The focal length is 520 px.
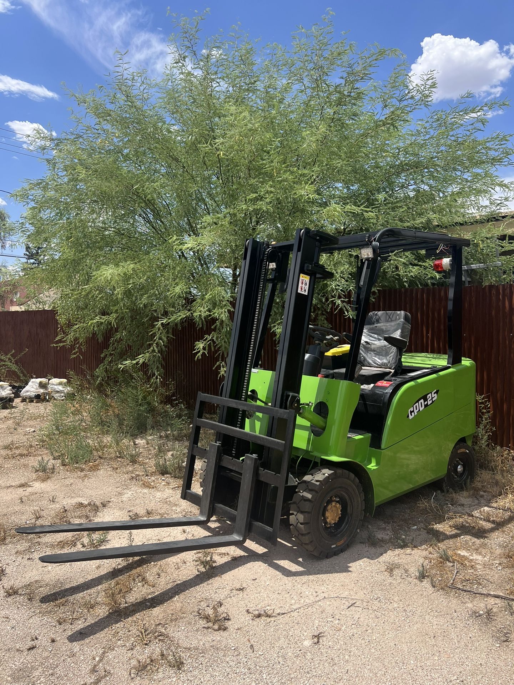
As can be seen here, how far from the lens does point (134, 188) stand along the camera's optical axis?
763 cm

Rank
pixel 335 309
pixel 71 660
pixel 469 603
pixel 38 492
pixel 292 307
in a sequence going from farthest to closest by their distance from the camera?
pixel 335 309, pixel 38 492, pixel 292 307, pixel 469 603, pixel 71 660

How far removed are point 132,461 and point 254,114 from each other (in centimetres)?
477

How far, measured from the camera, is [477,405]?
616 cm

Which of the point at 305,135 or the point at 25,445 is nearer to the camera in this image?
the point at 305,135

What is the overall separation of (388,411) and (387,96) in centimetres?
526

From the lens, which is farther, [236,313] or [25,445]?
[25,445]

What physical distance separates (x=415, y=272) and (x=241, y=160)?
8.80 ft

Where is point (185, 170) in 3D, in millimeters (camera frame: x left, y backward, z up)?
(1036, -7438, 2481)

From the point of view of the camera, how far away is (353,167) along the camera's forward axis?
7078 millimetres

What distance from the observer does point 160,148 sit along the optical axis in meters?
7.46

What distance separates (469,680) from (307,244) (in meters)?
2.93

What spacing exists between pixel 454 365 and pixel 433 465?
3.26ft

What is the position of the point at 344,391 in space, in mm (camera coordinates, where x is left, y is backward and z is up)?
(-678, -3996, -377)

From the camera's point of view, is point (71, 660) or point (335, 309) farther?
point (335, 309)

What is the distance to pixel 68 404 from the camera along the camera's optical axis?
9914 millimetres

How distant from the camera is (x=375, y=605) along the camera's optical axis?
3225 mm

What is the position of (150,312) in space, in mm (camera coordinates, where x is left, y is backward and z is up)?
(1641, -7949, 459)

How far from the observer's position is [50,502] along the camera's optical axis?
505 centimetres

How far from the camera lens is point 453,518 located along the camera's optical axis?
15.0ft

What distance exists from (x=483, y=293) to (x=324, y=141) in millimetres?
2783

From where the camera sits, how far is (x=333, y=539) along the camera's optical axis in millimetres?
3869

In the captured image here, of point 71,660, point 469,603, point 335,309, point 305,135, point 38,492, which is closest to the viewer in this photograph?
point 71,660
